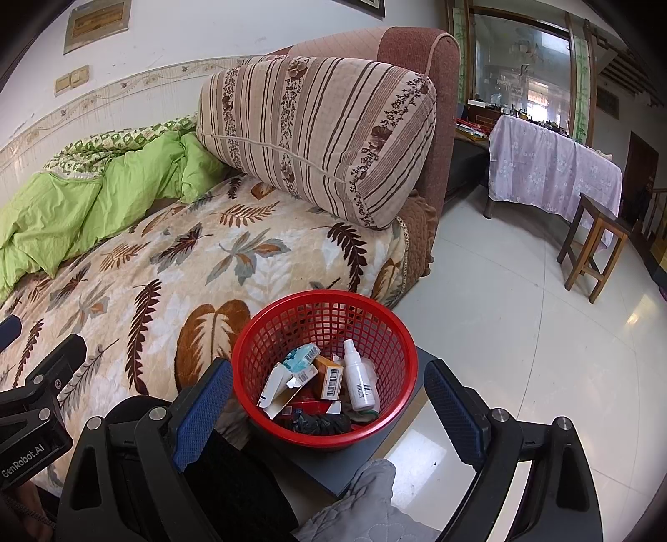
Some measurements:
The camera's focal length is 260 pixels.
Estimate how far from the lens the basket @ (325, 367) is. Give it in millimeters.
316
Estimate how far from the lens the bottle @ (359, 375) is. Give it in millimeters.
314
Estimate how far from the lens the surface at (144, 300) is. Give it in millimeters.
357
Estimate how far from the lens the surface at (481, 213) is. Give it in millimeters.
1551
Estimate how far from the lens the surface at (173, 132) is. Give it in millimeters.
684
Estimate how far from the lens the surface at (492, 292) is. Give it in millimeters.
957
